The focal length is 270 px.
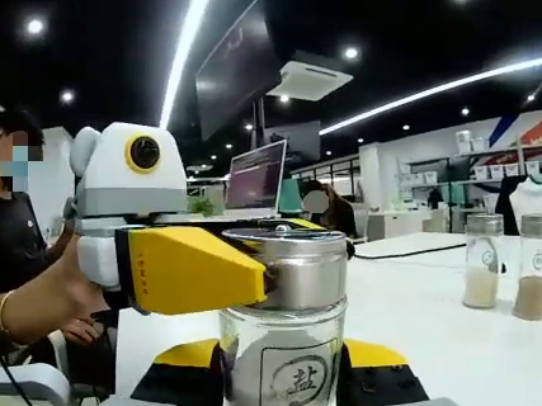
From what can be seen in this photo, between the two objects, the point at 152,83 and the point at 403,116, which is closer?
the point at 152,83

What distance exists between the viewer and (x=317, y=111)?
4.805 m

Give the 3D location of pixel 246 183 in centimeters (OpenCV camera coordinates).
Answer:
(-8.8, -7.2, 97.7)

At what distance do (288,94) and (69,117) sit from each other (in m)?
3.900

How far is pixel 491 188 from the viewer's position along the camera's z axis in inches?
148.27

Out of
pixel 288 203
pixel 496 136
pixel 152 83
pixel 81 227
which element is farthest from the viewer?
pixel 496 136

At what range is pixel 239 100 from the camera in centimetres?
86.8

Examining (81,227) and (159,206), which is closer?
(81,227)

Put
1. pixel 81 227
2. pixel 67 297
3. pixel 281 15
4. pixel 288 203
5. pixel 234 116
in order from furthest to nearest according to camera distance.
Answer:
1. pixel 281 15
2. pixel 288 203
3. pixel 234 116
4. pixel 67 297
5. pixel 81 227

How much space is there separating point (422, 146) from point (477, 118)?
144.5cm

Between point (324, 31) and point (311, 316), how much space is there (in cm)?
322.1

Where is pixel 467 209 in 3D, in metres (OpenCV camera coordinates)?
(3.672, 0.064, 4.036)

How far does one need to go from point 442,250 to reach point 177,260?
2.571 ft

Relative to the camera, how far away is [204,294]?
2.49 inches

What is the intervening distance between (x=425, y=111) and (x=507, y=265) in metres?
5.469

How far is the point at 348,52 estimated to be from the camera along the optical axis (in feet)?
8.471

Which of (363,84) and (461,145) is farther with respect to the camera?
(461,145)

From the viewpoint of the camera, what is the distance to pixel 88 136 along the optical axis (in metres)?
0.153

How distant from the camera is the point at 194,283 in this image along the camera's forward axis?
6.4 cm

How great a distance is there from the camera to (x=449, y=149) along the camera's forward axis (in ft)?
15.019

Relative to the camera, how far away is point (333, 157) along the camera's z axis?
5833 millimetres

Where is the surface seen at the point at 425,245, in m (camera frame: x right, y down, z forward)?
(0.498, 0.131, 0.753)

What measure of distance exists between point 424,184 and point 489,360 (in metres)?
5.647
